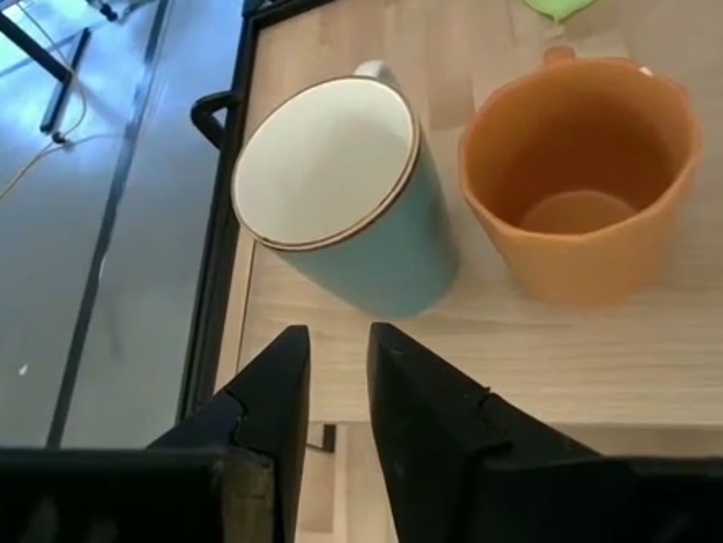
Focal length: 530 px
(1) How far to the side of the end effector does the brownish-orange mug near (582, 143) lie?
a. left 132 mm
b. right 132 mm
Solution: b.
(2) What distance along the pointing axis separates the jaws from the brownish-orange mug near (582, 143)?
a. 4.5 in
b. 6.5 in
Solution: b.
